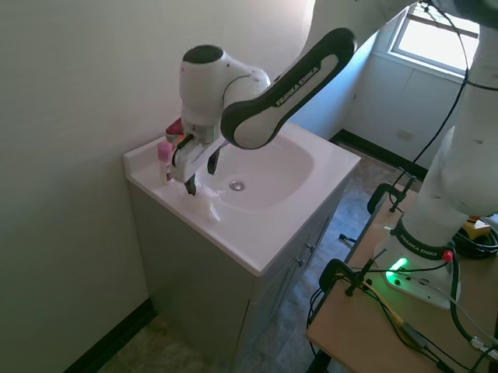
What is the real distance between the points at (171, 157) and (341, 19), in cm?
38.7
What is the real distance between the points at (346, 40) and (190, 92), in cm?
27.4
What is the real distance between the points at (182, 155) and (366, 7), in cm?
39.9
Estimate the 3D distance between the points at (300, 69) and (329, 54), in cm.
4.6
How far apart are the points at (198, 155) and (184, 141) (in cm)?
6.0
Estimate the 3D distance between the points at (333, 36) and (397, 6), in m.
0.105
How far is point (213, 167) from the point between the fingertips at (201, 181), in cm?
4.9
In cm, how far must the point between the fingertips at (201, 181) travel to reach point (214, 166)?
5.2
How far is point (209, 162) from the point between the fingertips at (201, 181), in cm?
5.5
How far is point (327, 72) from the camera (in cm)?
47.2
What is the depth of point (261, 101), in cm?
49.2
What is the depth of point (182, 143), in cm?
61.1
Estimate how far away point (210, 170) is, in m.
0.814
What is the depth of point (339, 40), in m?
0.443
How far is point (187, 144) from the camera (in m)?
0.628
